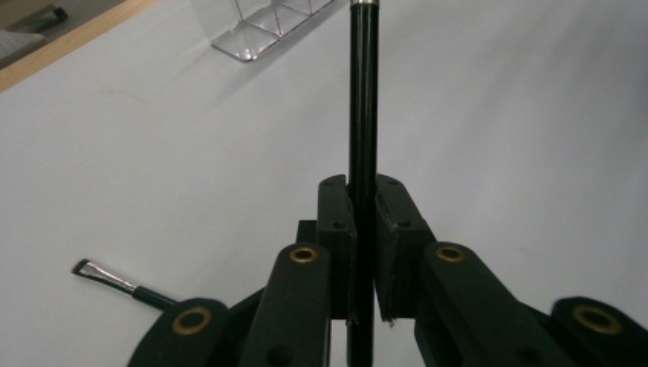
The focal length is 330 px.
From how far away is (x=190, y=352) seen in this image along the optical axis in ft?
0.165

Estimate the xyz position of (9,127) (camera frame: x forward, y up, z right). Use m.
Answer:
(0.281, 0.048, -0.269)

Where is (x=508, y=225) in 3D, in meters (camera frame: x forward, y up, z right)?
(0.181, -0.023, 0.100)

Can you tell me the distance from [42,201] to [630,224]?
364 millimetres

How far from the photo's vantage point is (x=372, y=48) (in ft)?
0.253

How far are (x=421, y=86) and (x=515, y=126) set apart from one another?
0.071 metres

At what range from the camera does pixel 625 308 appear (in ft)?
0.498

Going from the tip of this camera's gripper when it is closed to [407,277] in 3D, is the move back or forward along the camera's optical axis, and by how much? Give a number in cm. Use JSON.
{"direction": "back", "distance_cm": 3.9}

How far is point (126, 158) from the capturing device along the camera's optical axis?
0.244 meters

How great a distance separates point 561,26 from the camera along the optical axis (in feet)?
0.882

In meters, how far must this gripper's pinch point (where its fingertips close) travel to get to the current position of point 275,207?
0.100

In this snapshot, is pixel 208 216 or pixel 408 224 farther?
pixel 208 216

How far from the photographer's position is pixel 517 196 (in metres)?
0.190

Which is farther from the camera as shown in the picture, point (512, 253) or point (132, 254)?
point (132, 254)

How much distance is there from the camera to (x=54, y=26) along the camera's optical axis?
1.598 metres

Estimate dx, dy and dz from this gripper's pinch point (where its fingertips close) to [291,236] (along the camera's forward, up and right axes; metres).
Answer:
(0.080, -0.023, -0.029)

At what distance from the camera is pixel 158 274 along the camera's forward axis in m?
0.190

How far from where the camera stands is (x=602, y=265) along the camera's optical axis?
0.536ft

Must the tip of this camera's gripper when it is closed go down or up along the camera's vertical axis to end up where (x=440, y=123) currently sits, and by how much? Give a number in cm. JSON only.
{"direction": "up", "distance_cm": 4.9}

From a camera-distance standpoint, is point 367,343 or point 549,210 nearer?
point 367,343

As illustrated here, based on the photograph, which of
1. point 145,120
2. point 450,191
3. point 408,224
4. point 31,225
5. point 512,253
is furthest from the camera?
point 145,120

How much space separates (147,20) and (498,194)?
15.00 inches

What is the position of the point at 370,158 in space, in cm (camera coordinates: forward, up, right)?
(8.4, 0.6, 1.2)

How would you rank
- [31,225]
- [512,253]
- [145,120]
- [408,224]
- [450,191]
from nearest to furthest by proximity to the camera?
[408,224] → [512,253] → [450,191] → [31,225] → [145,120]

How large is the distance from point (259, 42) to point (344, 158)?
143mm

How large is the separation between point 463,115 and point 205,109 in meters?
0.194

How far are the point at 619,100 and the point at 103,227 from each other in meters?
0.350
